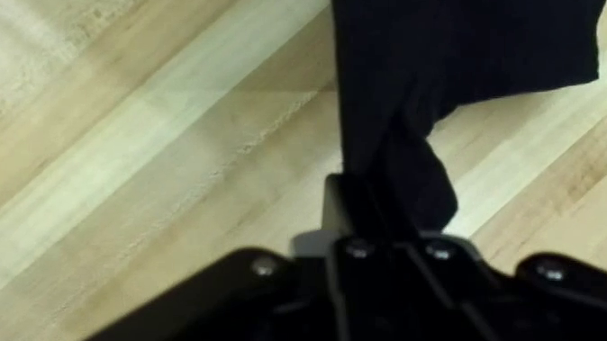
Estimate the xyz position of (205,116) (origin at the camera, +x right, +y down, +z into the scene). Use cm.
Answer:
(-4.2, -2.3, 27.6)

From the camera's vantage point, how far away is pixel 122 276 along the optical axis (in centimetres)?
28.1

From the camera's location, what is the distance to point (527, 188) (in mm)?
330

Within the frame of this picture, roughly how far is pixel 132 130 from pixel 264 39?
6.7 cm

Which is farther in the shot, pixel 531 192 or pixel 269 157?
pixel 531 192

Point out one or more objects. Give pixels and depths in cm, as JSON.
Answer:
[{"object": "shirt", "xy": [479, 7], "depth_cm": 27.8}]

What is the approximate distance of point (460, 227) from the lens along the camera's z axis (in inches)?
12.72

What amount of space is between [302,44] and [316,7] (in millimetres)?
17

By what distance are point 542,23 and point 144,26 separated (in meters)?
0.17

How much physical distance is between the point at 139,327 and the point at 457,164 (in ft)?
0.78

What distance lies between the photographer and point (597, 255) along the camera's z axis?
351 millimetres

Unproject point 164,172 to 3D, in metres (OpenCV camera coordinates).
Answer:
(-0.059, 0.001, 0.276)

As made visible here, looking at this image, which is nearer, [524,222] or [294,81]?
[294,81]

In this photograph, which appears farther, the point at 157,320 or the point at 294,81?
the point at 294,81

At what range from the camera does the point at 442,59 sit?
277mm

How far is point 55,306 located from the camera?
0.902 ft

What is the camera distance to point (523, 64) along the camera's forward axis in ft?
0.96

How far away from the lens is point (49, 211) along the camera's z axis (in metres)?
0.27
